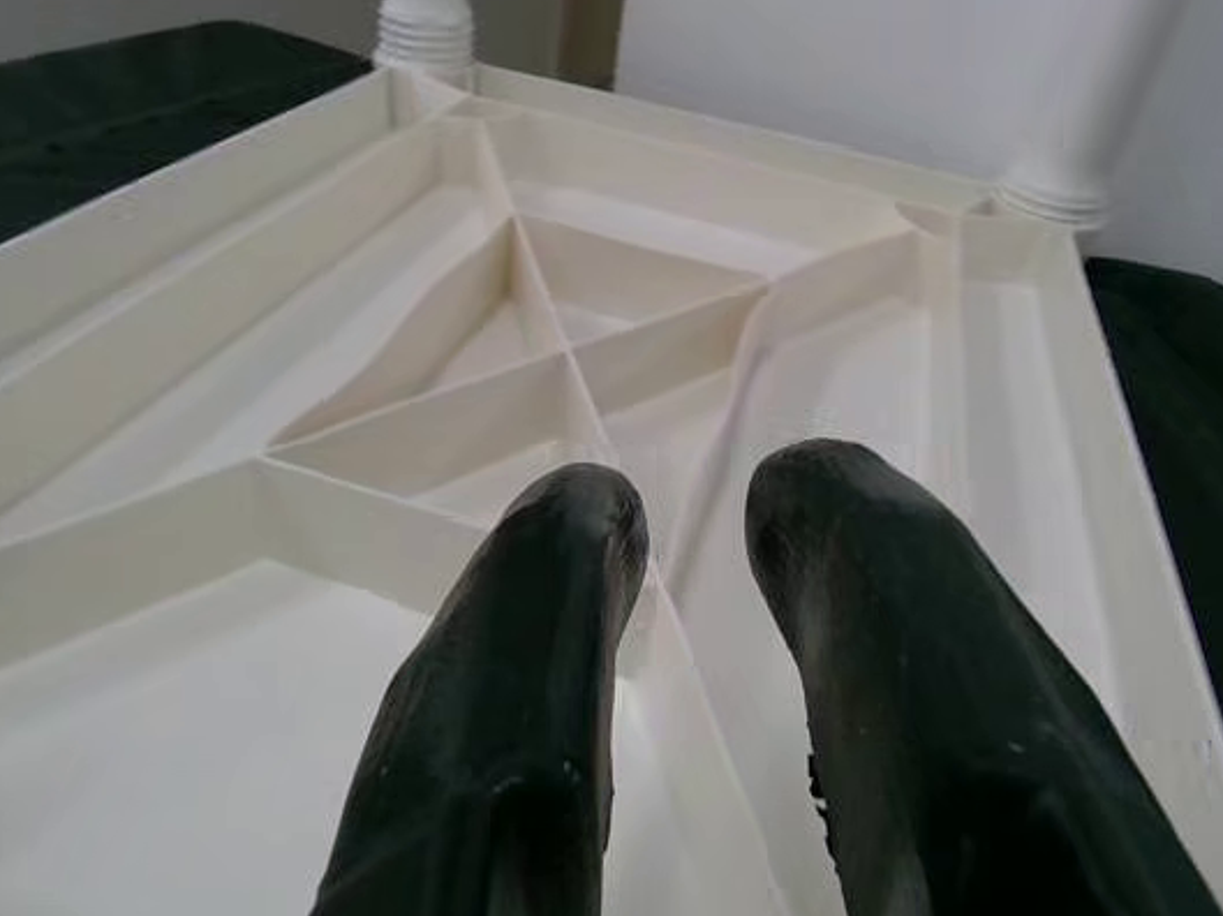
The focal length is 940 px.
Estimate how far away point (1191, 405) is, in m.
0.339
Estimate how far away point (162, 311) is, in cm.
23.7
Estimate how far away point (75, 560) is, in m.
0.168
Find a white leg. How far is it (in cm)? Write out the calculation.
Pixel: (1078, 176)
Edge pixels: (1084, 9), (1162, 45)
Size in the image = √((1162 - 1084)² + (45 - 9)²) = 86 px
True size ≈ 3.5 cm
Distance = focal length × true size / size in the image = 940 × 3.5 / 86 = 38.3 cm
